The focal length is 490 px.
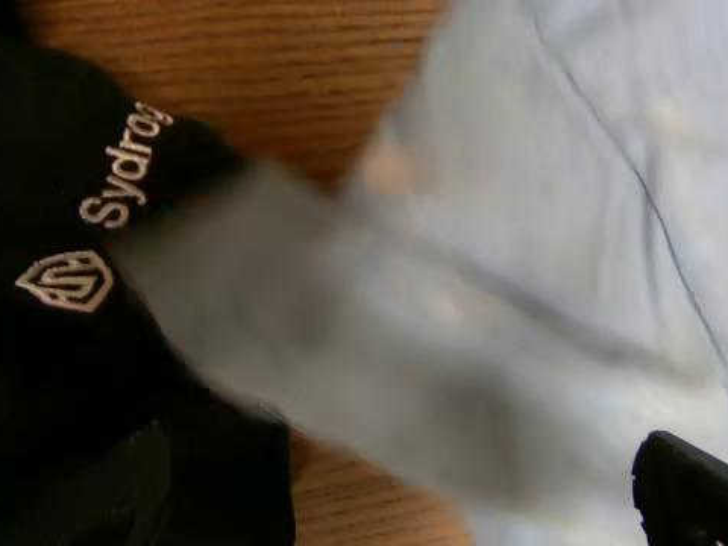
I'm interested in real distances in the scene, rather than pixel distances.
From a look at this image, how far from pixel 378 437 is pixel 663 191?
0.383 ft

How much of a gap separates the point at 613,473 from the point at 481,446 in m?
0.046

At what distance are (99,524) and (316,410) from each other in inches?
3.17

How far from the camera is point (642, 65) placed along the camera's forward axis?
0.133 m

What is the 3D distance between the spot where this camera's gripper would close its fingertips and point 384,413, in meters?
0.064

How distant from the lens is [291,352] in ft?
0.497

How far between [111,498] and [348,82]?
11.3cm

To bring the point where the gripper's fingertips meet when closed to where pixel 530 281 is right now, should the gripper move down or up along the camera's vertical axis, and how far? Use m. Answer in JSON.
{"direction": "up", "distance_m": 0.031}

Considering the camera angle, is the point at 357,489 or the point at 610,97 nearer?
the point at 610,97

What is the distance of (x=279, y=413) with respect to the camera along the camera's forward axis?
0.155m

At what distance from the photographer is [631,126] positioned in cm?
13.7

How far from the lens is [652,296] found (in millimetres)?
146

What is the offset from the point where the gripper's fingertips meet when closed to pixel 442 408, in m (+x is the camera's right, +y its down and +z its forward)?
(0.018, 0.010, 0.063)

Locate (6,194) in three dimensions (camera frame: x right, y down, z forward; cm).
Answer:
(-7.9, -1.7, 11.6)

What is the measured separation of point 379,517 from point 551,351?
0.267 ft

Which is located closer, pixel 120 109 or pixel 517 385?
pixel 120 109

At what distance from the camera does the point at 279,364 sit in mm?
151

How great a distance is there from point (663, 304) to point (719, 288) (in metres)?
0.018

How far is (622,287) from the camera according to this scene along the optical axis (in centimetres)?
14.6

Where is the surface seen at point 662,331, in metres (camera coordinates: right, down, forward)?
(0.095, 0.019, 0.148)

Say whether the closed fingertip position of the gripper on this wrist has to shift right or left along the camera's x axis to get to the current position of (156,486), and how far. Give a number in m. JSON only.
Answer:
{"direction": "left", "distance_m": 0.046}

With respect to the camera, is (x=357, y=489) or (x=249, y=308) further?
(x=357, y=489)

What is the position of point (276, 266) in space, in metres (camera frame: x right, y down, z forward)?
(-0.025, -0.002, 0.146)

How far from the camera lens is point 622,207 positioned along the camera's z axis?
0.141 m

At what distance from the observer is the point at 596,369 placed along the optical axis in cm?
15.2
